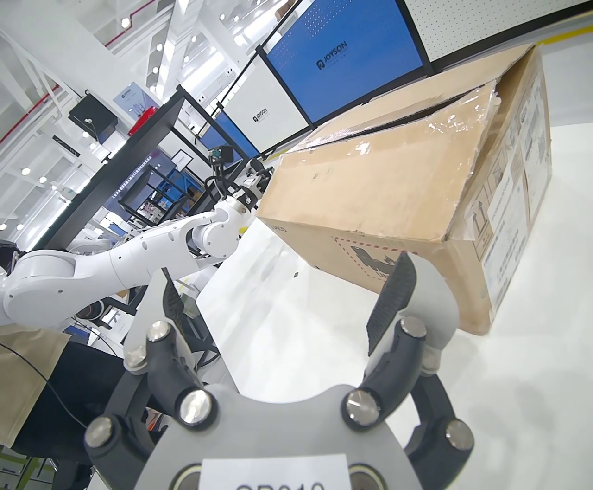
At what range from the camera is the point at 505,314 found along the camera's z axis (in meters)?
0.22

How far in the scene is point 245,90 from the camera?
2.90 m

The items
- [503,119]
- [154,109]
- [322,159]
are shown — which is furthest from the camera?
[154,109]

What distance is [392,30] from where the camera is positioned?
1.68 meters

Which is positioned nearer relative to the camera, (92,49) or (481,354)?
(481,354)

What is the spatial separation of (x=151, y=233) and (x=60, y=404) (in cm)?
60.3

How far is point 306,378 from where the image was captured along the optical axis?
32.9 cm

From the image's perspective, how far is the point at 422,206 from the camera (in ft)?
0.51

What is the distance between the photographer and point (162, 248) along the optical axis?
43.9 centimetres

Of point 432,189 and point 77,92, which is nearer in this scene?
point 432,189

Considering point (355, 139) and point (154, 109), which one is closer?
point (355, 139)

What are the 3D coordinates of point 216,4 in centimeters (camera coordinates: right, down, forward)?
(-151.7, -518.1, 435.5)

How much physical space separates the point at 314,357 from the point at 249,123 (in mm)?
3755

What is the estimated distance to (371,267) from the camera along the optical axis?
249mm

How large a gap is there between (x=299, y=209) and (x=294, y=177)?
72 mm

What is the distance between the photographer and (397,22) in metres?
1.61

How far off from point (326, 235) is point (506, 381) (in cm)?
21.9

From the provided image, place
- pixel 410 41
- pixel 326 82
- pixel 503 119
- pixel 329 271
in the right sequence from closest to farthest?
pixel 503 119
pixel 329 271
pixel 410 41
pixel 326 82

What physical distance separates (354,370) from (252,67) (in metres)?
3.29

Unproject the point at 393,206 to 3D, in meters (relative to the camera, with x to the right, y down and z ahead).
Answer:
(0.083, -0.031, 0.175)

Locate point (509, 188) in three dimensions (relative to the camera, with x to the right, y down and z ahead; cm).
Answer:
(18.9, -5.0, 17.7)

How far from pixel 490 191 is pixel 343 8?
98.94 inches

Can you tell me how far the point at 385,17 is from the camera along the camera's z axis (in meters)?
1.62
